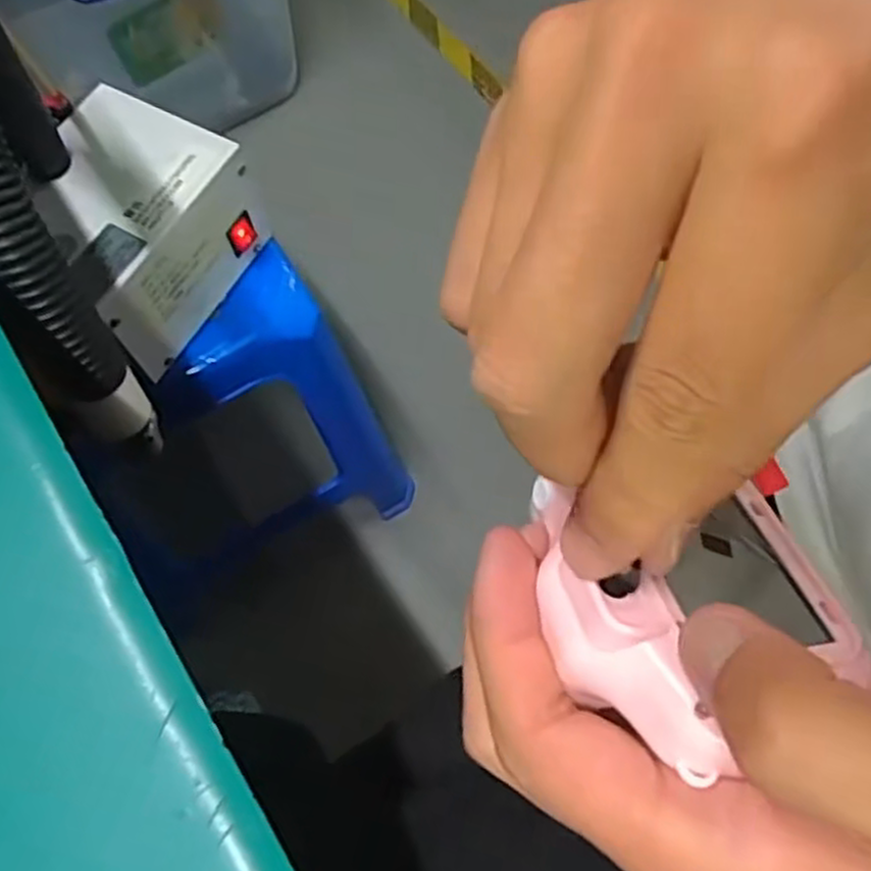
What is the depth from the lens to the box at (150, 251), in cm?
58.7
